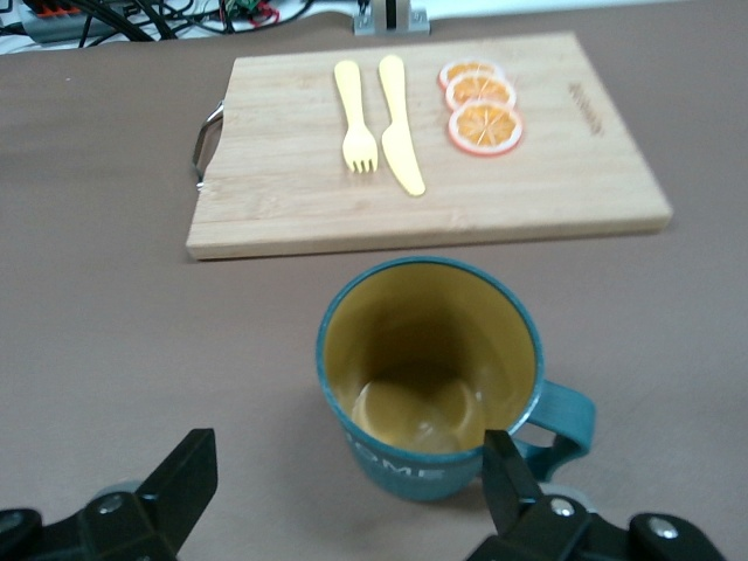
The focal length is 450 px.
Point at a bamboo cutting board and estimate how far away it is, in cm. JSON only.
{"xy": [282, 193], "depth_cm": 32.8}
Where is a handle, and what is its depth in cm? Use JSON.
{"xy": [346, 69], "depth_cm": 40.2}
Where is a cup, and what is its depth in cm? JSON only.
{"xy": [429, 351], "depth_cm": 24.6}
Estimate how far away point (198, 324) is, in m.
0.289
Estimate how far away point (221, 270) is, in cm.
31.3
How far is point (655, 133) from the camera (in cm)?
36.5
